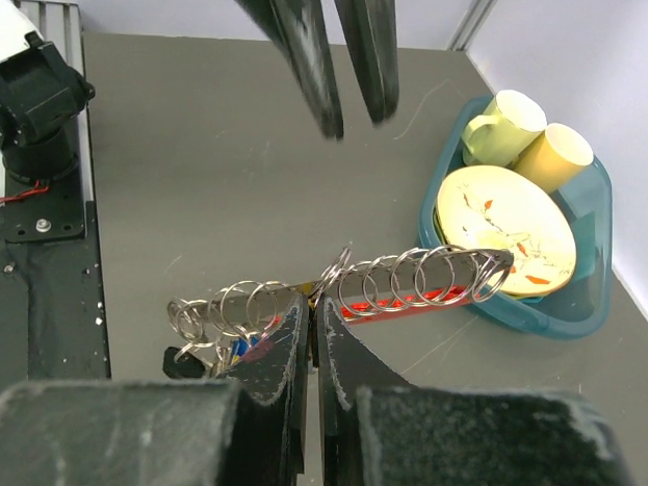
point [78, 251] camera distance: 0.42 meters
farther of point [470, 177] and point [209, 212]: point [470, 177]
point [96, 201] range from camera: 0.46 meters
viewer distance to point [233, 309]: 0.16 meters
